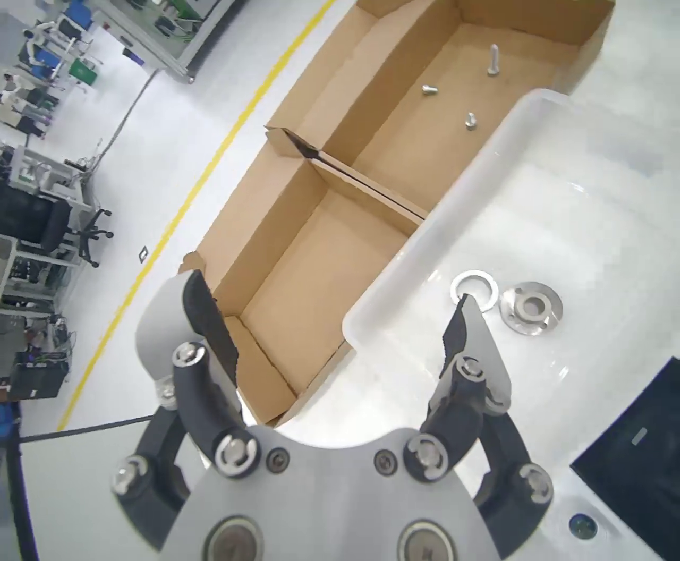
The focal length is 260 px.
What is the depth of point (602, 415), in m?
0.219
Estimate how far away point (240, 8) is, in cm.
219.3
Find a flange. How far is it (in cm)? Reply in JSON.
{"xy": [531, 308], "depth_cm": 25.0}
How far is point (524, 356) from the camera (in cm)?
26.0
